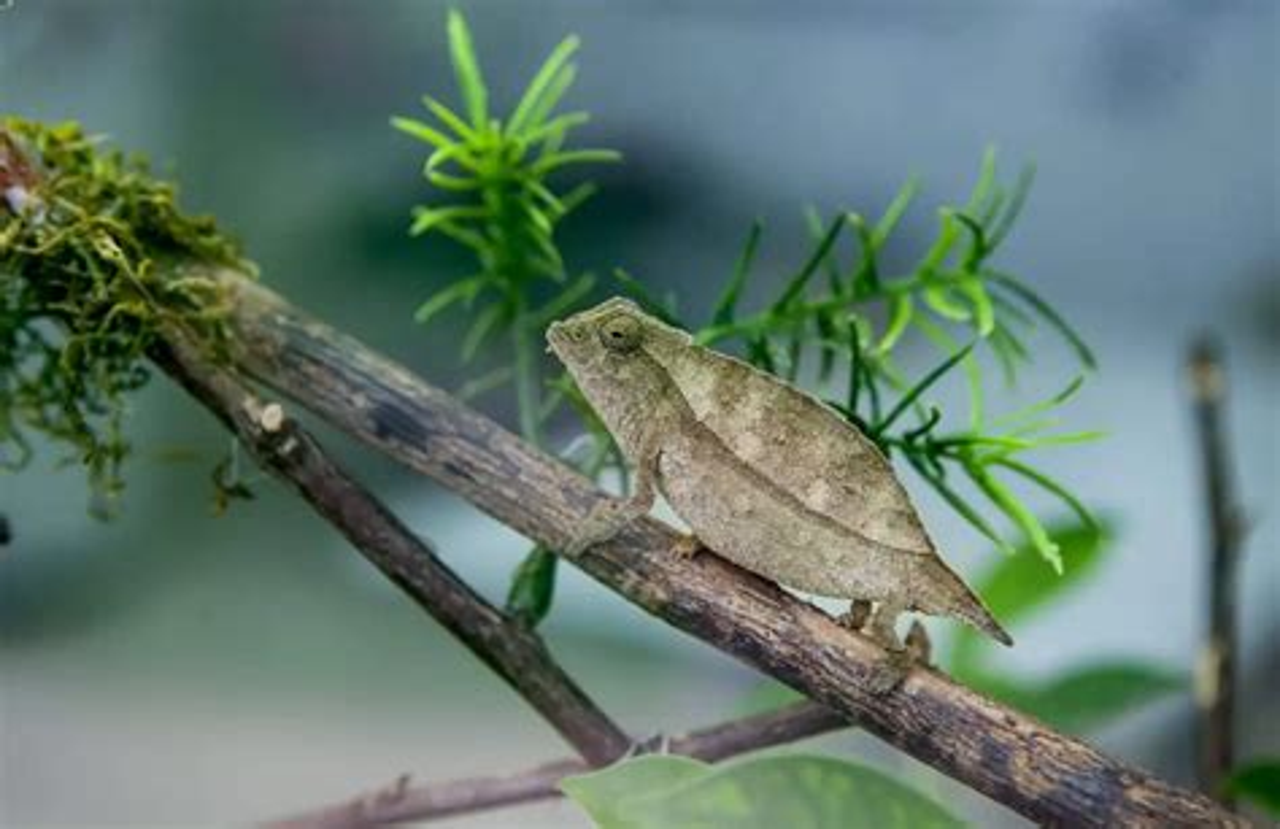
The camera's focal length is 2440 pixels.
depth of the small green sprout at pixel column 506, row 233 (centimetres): 34.3
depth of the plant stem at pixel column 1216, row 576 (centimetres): 42.3
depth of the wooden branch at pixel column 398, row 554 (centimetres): 31.1
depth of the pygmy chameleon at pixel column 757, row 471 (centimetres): 30.1
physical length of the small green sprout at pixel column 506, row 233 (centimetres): 8.6
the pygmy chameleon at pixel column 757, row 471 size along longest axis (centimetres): 6.9
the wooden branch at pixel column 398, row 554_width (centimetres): 0.6
